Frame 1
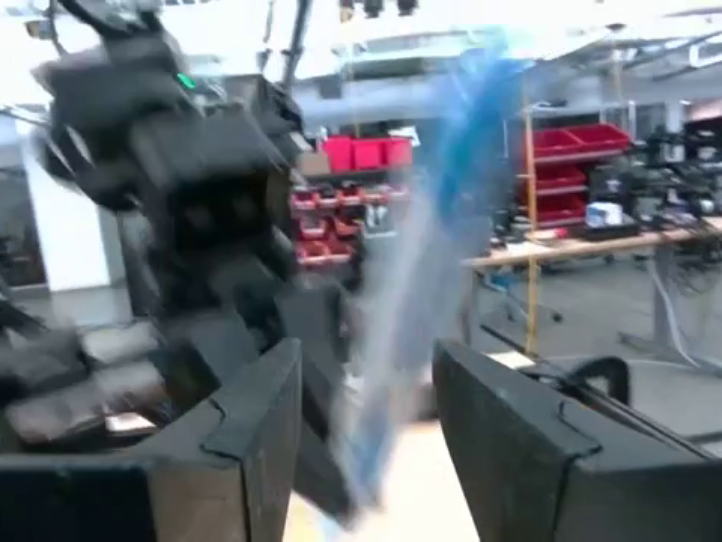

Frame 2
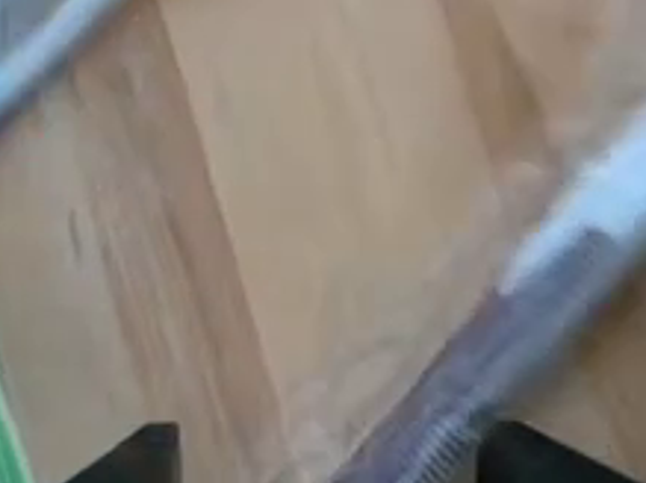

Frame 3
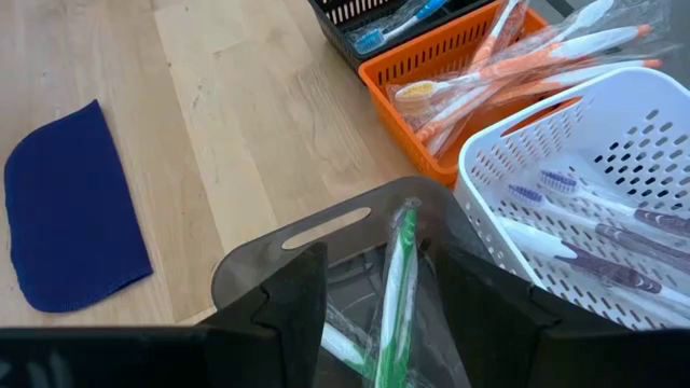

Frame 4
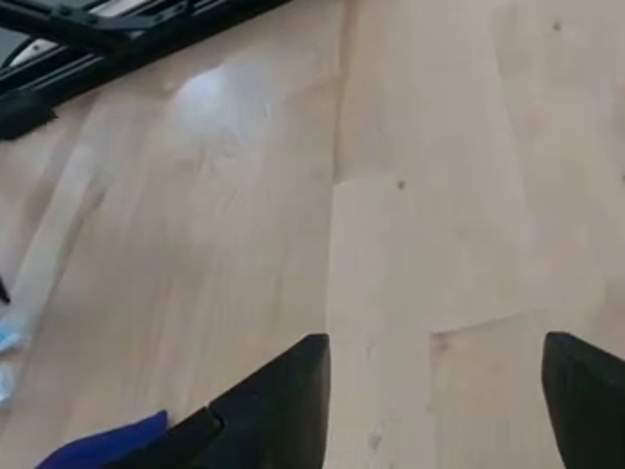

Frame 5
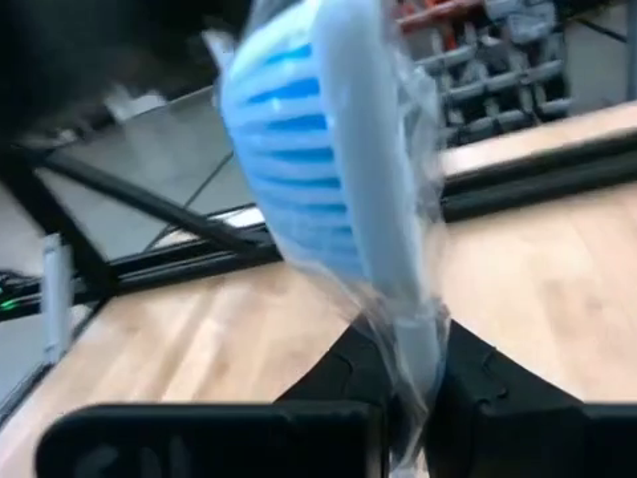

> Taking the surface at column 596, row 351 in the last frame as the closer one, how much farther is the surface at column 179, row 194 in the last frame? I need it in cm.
The distance from the camera to the surface at column 179, row 194 in the last frame minus the distance to the surface at column 596, row 351 in the last frame comes out to 296 cm.
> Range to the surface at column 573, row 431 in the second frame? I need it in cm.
The estimated depth of the surface at column 573, row 431 in the second frame from the camera is 11 cm.
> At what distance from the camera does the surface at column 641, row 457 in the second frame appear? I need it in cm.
The surface at column 641, row 457 in the second frame has a depth from the camera of 11 cm.
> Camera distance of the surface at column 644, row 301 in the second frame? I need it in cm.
From where the picture was taken, the surface at column 644, row 301 in the second frame is about 11 cm away.
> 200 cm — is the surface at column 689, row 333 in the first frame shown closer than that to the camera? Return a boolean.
false
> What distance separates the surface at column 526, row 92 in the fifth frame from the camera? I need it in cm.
Looking through the camera, the surface at column 526, row 92 in the fifth frame is about 183 cm away.
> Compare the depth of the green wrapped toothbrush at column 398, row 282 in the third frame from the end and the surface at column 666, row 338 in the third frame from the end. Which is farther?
Depth comparison of the green wrapped toothbrush at column 398, row 282 in the third frame from the end and the surface at column 666, row 338 in the third frame from the end: the farther is the green wrapped toothbrush at column 398, row 282 in the third frame from the end.
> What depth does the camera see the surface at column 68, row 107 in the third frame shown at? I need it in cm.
The camera sees the surface at column 68, row 107 in the third frame shown at a depth of 35 cm.
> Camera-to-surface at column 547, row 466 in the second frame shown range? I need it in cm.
Relative to the camera, the surface at column 547, row 466 in the second frame shown sits at a depth of 9 cm.
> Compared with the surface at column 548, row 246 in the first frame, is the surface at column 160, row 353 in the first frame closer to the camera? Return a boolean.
true
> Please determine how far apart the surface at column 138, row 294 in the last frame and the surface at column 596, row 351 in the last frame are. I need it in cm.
From the surface at column 138, row 294 in the last frame to the surface at column 596, row 351 in the last frame it is 52 cm.
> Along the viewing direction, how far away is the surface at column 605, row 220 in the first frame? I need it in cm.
The surface at column 605, row 220 in the first frame appears at a camera distance of 267 cm.
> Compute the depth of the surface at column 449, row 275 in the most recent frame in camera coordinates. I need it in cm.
The image puts the surface at column 449, row 275 in the most recent frame at a depth of 38 cm.
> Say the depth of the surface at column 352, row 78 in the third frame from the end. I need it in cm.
The z-distance from the camera to the surface at column 352, row 78 in the third frame from the end is 34 cm.
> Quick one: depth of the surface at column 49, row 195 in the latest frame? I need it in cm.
The depth of the surface at column 49, row 195 in the latest frame is 53 cm.
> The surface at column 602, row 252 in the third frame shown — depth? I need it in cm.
The estimated depth of the surface at column 602, row 252 in the third frame shown from the camera is 22 cm.
